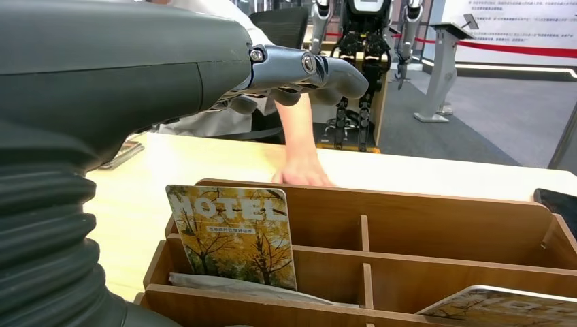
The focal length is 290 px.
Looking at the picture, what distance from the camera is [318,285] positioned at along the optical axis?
0.449ft

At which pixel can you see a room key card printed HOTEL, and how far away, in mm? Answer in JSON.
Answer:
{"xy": [234, 235], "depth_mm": 123}

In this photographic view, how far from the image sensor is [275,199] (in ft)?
0.363

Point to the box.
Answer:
(408, 205)

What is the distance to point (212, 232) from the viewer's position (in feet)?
0.407

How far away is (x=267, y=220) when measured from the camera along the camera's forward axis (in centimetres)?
11.6

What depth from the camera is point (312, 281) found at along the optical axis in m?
0.136

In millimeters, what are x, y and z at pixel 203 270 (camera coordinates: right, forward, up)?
(-41, 138, -49)

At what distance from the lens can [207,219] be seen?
12.1 cm

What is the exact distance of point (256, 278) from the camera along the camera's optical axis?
5.27 inches

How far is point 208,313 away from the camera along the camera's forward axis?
0.394 ft
